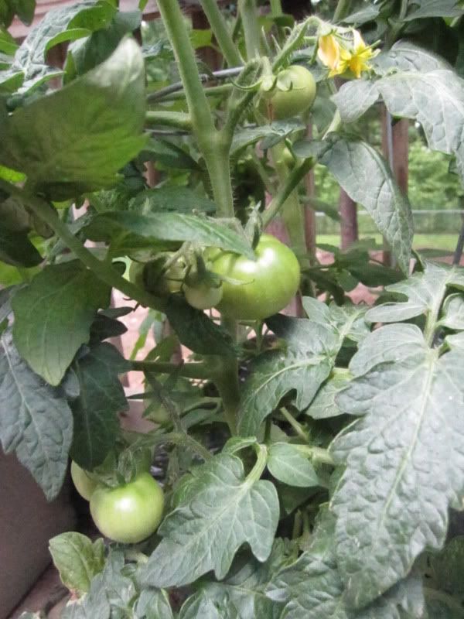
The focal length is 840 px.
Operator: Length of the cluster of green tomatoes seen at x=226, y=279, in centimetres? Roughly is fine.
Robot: Best guess, 12 centimetres.
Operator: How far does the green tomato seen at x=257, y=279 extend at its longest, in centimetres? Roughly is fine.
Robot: Around 7 centimetres long.
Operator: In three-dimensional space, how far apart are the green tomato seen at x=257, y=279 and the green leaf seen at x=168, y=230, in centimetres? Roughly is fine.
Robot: roughly 12 centimetres
